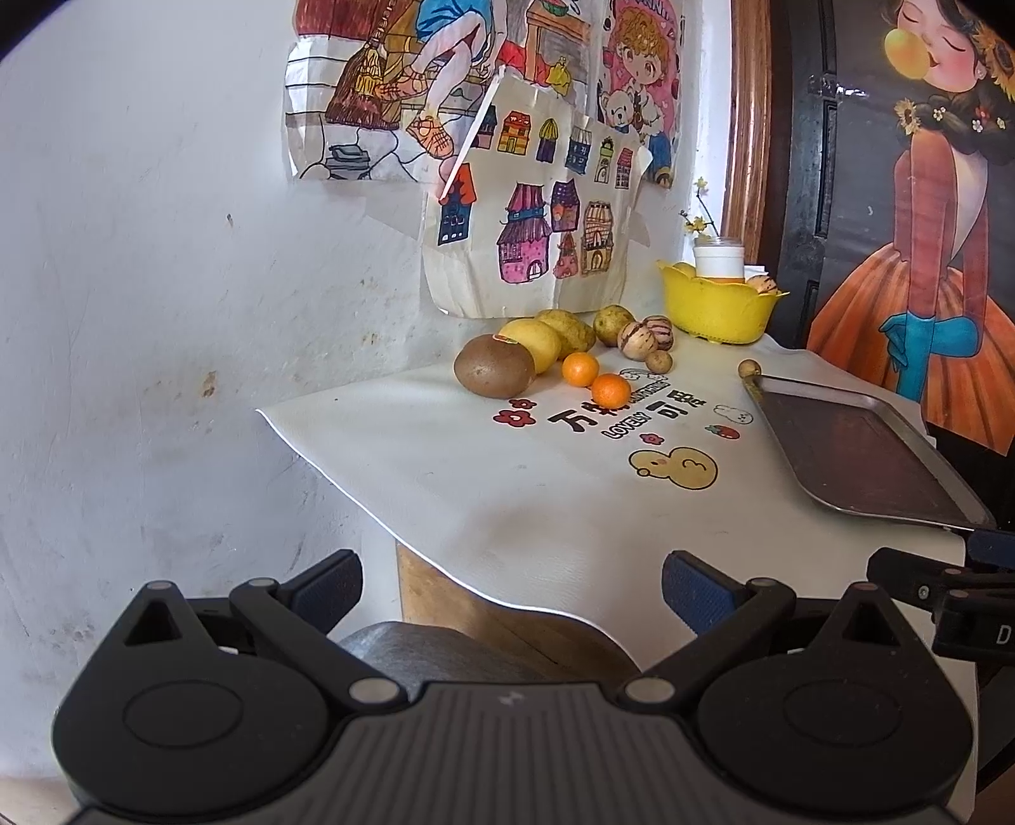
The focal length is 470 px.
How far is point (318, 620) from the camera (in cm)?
10.6
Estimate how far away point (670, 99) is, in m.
0.59
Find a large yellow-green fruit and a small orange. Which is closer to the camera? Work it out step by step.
Large yellow-green fruit: at (540, 339), depth ~ 43.1 cm
Small orange: at (611, 391), depth ~ 38.7 cm
Depths: 38.7 < 43.1
Answer: small orange
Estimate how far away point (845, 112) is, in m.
0.61
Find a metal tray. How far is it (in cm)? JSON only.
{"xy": [854, 454], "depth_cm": 35.0}
